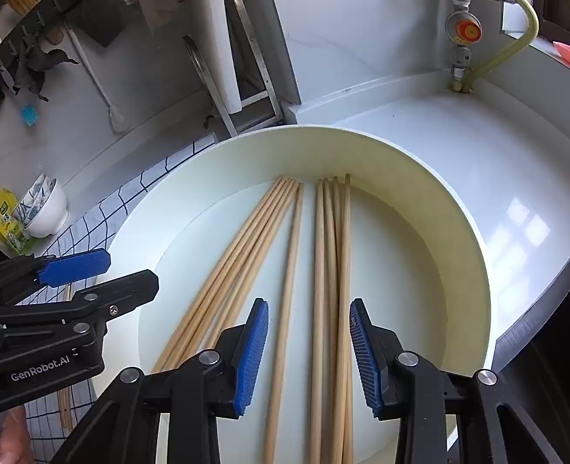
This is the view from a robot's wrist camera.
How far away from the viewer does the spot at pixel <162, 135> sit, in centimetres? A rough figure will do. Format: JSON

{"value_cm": 49}

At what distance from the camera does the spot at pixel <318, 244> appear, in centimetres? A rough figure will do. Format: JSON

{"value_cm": 21}

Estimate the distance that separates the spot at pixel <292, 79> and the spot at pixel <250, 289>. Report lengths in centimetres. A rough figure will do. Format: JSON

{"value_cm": 26}

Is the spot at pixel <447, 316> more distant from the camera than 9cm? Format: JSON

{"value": true}

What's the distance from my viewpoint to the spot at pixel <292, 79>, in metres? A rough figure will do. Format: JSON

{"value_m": 0.30}

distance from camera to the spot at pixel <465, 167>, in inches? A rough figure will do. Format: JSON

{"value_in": 10}

